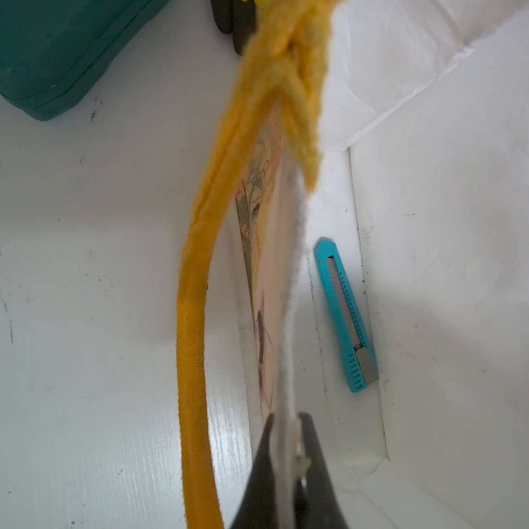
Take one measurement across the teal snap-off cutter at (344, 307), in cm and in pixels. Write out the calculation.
Physical size ≈ 14.3 cm
Edges: (326, 238), (365, 387)
Size in the image = √((365 − 326)² + (387 − 238)²) = 154 px
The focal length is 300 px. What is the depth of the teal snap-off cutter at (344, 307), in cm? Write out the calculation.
Depth = focal length × physical size / size in the image = 300 × 14.3 / 154 = 27.9 cm
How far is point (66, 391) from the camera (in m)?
0.232
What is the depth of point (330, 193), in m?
0.301
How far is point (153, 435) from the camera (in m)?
0.249
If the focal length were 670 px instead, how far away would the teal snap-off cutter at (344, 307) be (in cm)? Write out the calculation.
Depth = focal length × physical size / size in the image = 670 × 14.3 / 154 = 62.2 cm
